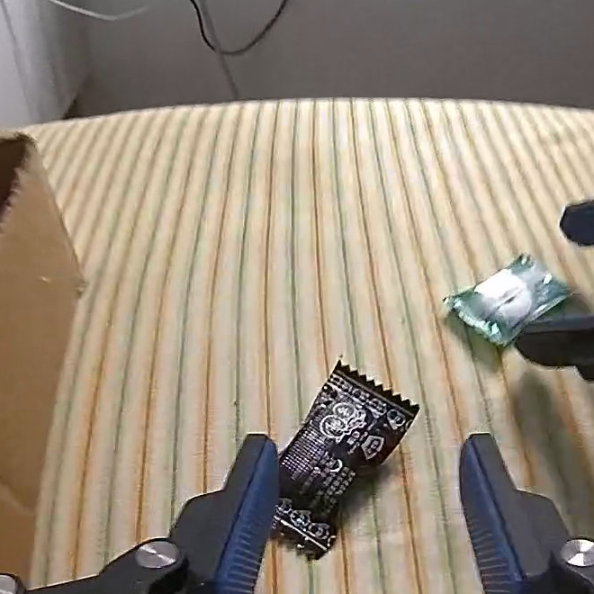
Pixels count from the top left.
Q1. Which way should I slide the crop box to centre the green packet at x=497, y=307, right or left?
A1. Right

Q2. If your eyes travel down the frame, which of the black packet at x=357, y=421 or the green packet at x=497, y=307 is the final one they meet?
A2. The black packet

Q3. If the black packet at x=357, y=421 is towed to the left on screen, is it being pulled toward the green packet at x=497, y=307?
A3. No

